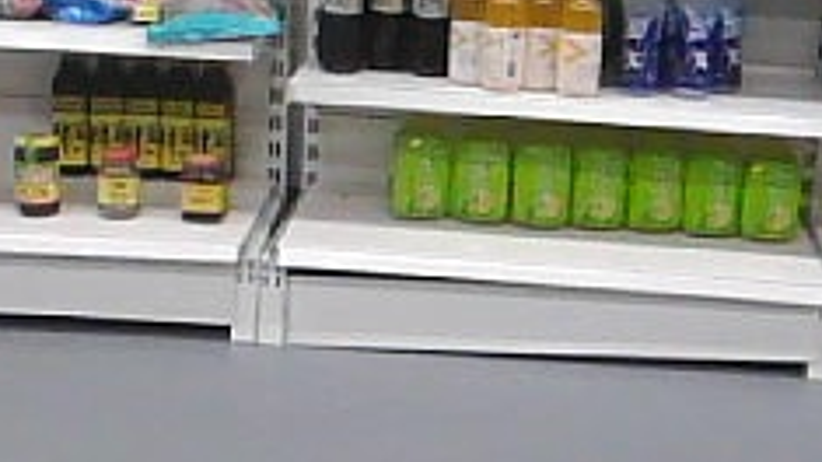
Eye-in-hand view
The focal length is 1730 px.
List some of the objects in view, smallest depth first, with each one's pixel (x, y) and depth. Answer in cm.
- small glass jar: [36, 155], 271.8 cm
- small glass jar: [120, 183], 275.2 cm
- small glass jar: [204, 176], 276.0 cm
- green soda bottle: [543, 169], 281.6 cm
- green soda bottle: [655, 169], 282.6 cm

